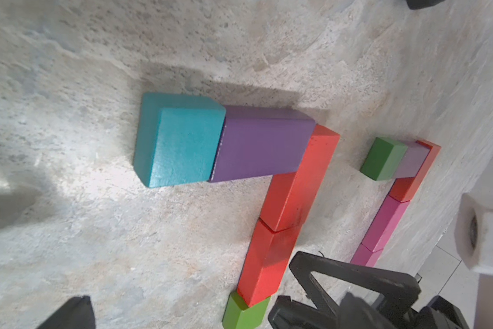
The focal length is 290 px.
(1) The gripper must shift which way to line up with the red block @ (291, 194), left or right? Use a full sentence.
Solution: From the hand's current position, the red block @ (291, 194) is to the right.
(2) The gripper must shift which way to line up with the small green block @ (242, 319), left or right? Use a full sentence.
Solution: From the hand's current position, the small green block @ (242, 319) is to the right.
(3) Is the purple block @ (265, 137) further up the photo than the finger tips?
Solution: Yes.
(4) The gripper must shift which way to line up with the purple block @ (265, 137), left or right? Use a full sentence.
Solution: From the hand's current position, the purple block @ (265, 137) is to the right.
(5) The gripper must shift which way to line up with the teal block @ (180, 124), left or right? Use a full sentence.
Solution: From the hand's current position, the teal block @ (180, 124) is to the left.
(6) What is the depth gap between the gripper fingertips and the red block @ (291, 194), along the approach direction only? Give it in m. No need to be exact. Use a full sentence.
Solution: The gripper's remaining advance to be level with the red block @ (291, 194) is 0.07 metres.
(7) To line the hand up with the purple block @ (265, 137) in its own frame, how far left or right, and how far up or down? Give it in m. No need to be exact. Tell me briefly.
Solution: You'd move 0.02 metres to the right and 0.03 metres up.
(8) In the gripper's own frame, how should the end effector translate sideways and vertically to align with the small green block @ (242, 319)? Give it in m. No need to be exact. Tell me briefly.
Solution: Move 0.02 metres to the right and 0.10 metres down.
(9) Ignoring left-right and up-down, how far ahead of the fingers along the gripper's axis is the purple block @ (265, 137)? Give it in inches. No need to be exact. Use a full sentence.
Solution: Only counting the approach direction, the purple block @ (265, 137) is forward of the fingertip plane by 2 inches.
